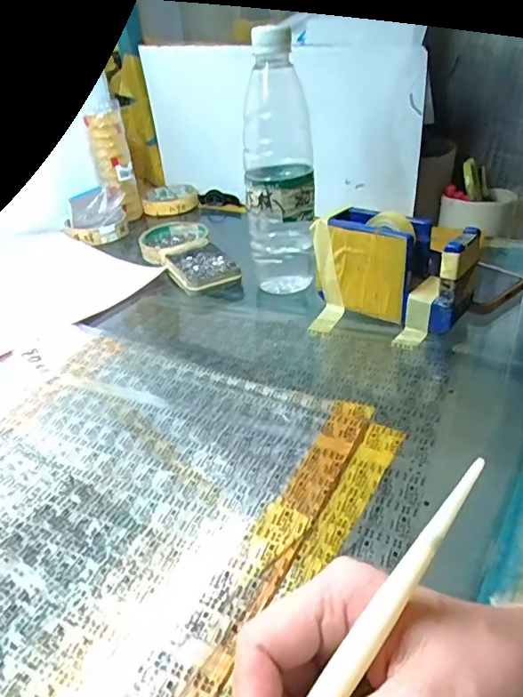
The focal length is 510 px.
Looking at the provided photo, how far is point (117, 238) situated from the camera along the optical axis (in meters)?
0.701

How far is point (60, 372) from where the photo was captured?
41.6 cm

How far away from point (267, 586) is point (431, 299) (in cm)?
26.6

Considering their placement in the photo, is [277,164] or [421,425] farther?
[277,164]

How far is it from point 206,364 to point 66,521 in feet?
0.533

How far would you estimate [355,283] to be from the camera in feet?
1.492

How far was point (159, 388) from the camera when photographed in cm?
38.5

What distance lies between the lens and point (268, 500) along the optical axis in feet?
0.943

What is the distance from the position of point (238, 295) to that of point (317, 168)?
0.817 feet

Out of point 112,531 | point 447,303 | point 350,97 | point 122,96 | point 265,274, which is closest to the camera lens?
point 112,531

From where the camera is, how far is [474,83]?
63.5 cm

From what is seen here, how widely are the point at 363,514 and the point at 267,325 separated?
0.220 metres

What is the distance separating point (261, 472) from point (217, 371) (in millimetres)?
115

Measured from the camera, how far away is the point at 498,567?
0.255 metres

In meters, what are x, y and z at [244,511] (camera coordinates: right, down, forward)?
(-0.010, 0.091, 0.283)

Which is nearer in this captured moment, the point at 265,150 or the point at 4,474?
the point at 4,474

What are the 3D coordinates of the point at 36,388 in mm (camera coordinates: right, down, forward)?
(-177, 31, 400)

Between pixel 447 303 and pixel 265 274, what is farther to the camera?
pixel 265 274

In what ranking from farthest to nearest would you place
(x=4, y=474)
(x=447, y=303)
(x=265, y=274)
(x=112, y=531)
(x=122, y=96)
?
(x=122, y=96) → (x=265, y=274) → (x=447, y=303) → (x=4, y=474) → (x=112, y=531)

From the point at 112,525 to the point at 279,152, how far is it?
0.363m

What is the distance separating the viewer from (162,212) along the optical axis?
2.524ft

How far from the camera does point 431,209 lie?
664mm

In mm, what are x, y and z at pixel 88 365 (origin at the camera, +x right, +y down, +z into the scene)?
(-143, 14, 421)
